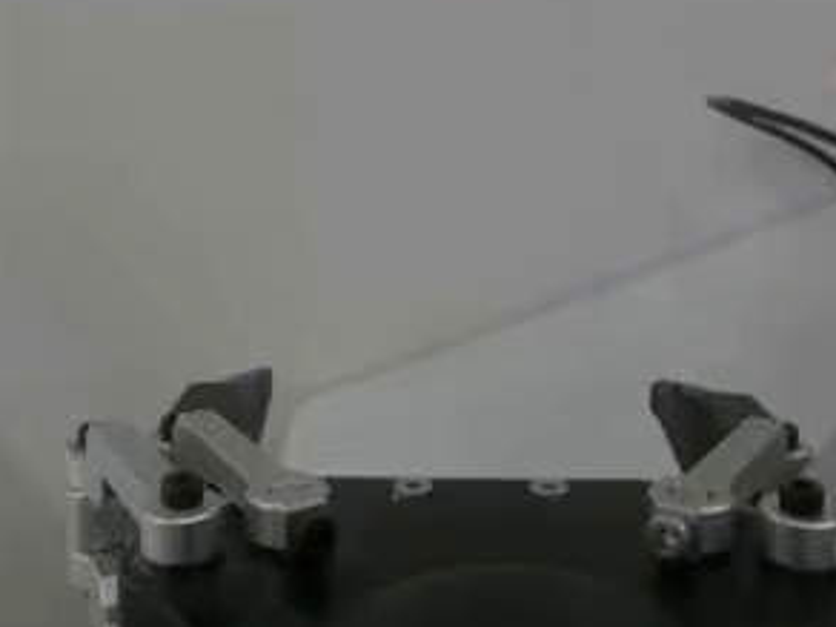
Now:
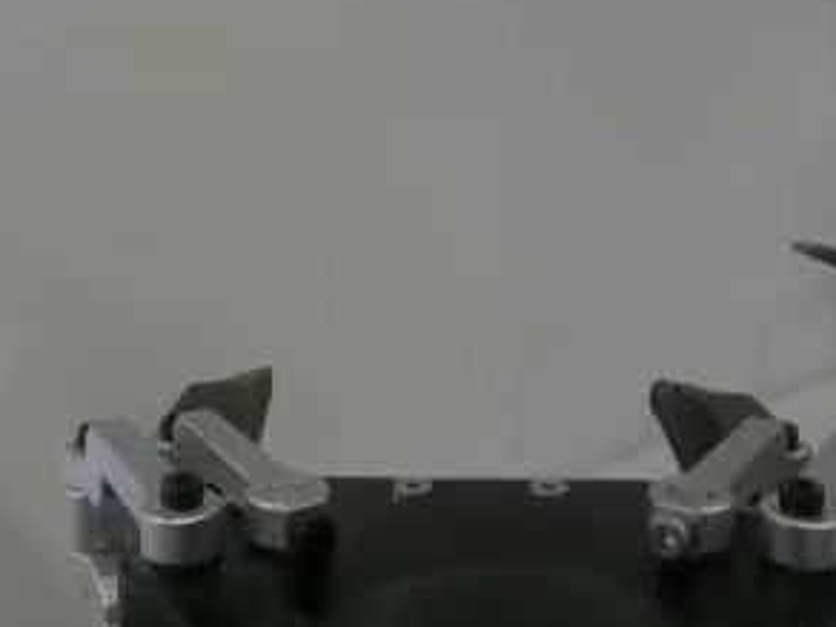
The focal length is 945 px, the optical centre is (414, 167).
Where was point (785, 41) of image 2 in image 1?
out of view
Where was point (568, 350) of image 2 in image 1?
[486, 204]
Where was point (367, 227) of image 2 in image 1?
[288, 76]
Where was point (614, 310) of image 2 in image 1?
[532, 165]
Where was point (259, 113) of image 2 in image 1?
out of view
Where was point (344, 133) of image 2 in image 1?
out of view
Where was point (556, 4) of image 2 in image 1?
out of view
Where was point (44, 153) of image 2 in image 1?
out of view
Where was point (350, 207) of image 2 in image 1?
[271, 55]
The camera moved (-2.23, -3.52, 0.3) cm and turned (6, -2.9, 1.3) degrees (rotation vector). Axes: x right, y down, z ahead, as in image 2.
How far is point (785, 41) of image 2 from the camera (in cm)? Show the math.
Match in image 1: out of view, so can't triangulate
Estimated depth: about 64.0 cm
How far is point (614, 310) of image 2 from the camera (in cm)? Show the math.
Match in image 1: (532, 165)
Lens distortion: small
Corrected for the turn = (532, 165) rotated by (-6, 2.9, -1.3) degrees = (583, 261)
Shift in y = 261 - 310 = -49 px
Pixels from centre = 261 - 167 = 94 px
Depth = (focal length * move down - pixels from centre * move ahead) / shift = (945 * (-3.52) - 94 * 0.3) / (-49) = (-3326.4 - 28.2) / (-49) = -3354.6 / (-49) = 68.5 cm
